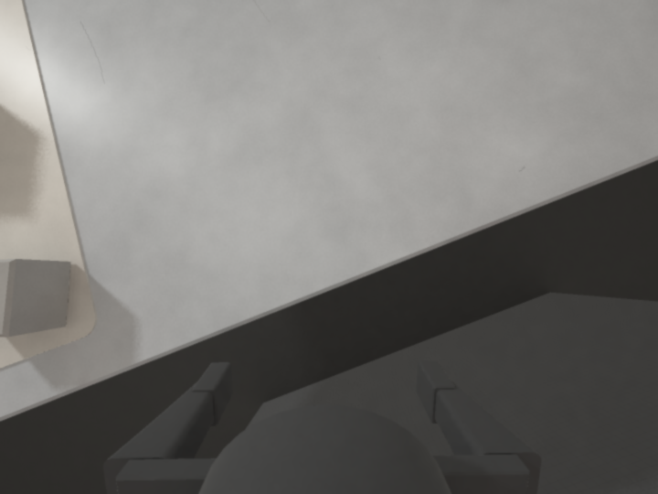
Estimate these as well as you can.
Which of the surface at 171,240 and the surface at 482,316 is at the front, depth-wise? Answer in a sentence. That's the surface at 171,240.
please estimate depth for the block seen at 33,295
Answer in inches. Roughly is fine. Tell me briefly. 5 inches from the camera.
So how far away from us is the surface at 404,318 in this picture? Answer in inches. Roughly is fine. Answer in a sentence. I'd estimate 41 inches.
Find the depth of the surface at 327,174. Answer in inches. Roughly is fine. Tell me briefly. Estimated at 6 inches.
Depth reading at the surface at 195,66? Answer in inches. Roughly is fine. Answer in a sentence. That's 6 inches.
Determine the distance from the surface at 482,316 to the block seen at 33,295. Answer in inches. Roughly is fine. Tell me briefly. 46 inches
camera to the surface at 440,108 distance pls
Answer in inches. Roughly is fine. Tell me briefly. About 6 inches from the camera.
